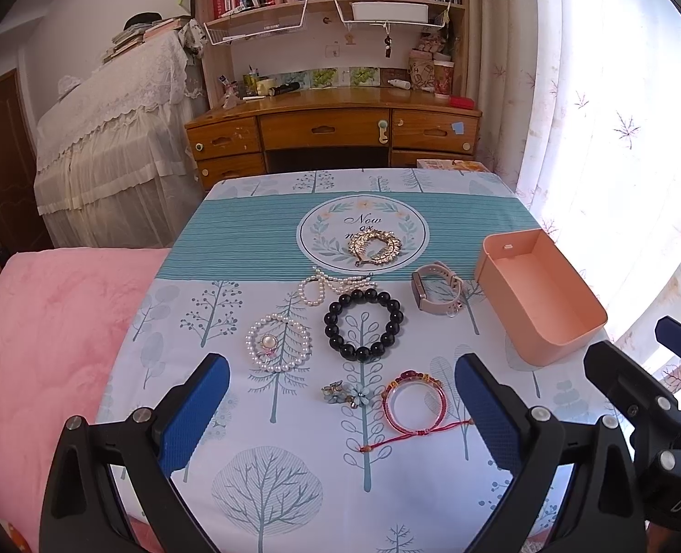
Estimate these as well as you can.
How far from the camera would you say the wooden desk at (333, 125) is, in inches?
That's 37.1 in.
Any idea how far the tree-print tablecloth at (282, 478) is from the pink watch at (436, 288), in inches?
My estimate is 10.9 in.
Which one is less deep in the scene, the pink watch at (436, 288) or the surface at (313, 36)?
The pink watch at (436, 288) is nearer the lens.
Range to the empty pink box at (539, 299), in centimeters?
30.6 cm or so.
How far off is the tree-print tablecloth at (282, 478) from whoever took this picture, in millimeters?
It's 197 mm away.
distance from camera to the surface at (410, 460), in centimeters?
Roughly 20.3 cm from the viewpoint.
